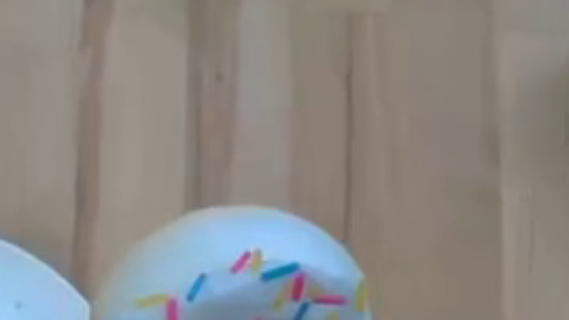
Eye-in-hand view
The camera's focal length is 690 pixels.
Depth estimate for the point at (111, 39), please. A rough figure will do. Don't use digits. thirty centimetres
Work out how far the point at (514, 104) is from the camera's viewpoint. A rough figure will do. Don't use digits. thirty-four centimetres
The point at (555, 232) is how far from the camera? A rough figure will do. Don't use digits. thirty-three centimetres
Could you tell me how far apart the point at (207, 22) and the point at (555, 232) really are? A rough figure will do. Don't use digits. eighteen centimetres
